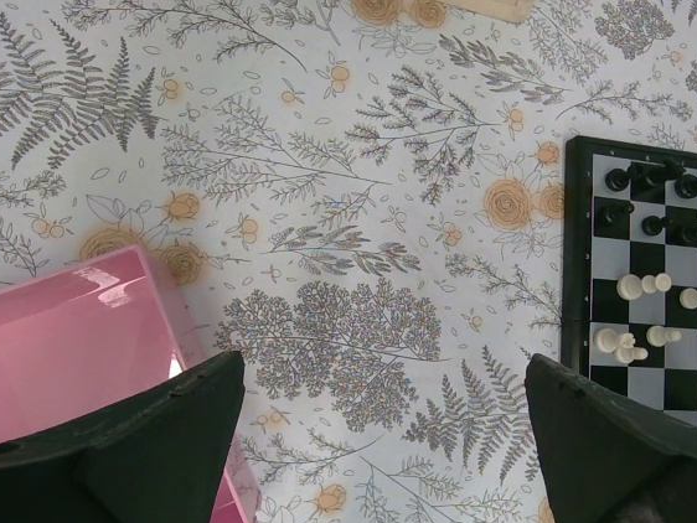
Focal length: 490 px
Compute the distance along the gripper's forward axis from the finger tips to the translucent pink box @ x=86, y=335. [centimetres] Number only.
9.7

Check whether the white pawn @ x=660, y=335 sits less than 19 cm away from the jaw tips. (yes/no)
no

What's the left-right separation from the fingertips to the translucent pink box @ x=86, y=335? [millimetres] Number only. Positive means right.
-189

